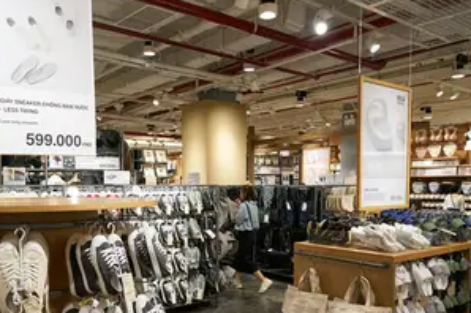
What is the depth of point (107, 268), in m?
1.821
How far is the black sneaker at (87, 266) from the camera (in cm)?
182.9
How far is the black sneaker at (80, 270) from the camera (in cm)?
186.5
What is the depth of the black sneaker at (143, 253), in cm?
207.2
